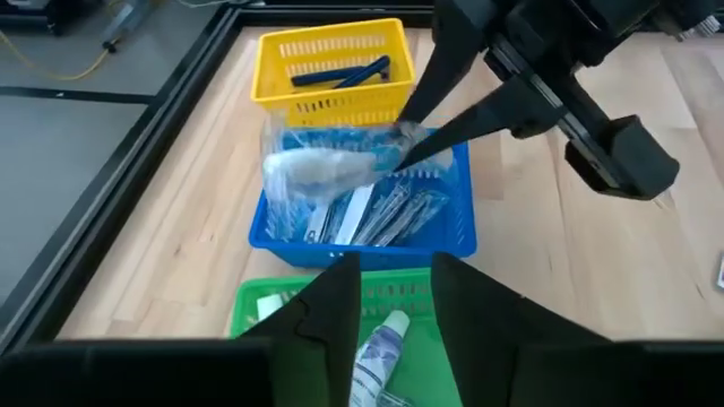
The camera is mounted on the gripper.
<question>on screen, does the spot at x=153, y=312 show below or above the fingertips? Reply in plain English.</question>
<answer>In the 2D image, the spot at x=153, y=312 is below the fingertips.</answer>
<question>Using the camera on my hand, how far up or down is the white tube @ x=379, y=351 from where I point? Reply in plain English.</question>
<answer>In the end effector frame, the vertical misalignment between the approach axis and the white tube @ x=379, y=351 is 10.5 centimeters down.</answer>
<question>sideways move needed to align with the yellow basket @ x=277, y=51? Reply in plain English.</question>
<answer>Measured left/right from the fingertips, the yellow basket @ x=277, y=51 sits 10.8 centimeters left.</answer>
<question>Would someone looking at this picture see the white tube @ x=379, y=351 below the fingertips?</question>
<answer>Yes.</answer>
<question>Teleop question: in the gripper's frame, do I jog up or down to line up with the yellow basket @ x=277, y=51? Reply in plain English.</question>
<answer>For pointing at the yellow basket @ x=277, y=51, the required vertical shift in gripper coordinates is up.</answer>
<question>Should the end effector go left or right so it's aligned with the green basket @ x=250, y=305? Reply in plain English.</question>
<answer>To bring the tool in line with the green basket @ x=250, y=305, nudge it left.</answer>
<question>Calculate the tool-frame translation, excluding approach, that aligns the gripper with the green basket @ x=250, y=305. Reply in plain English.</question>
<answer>To center the green basket @ x=250, y=305 on the tool axis, the gripper moves 8.2 centimeters left and 8.0 centimeters down.</answer>
